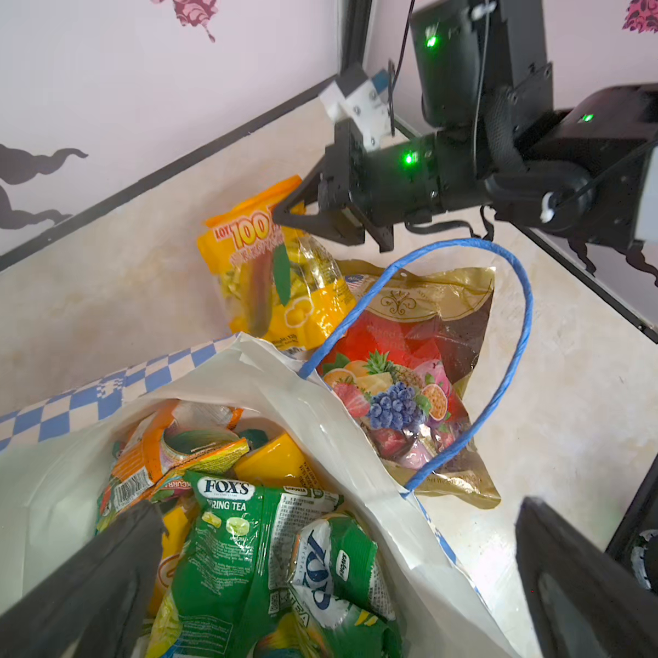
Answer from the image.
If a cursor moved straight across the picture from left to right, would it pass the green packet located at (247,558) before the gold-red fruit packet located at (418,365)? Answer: yes
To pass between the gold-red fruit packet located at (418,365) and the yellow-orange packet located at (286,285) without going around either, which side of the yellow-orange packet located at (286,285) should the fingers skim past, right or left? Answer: right
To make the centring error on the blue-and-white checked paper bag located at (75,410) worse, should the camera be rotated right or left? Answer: right
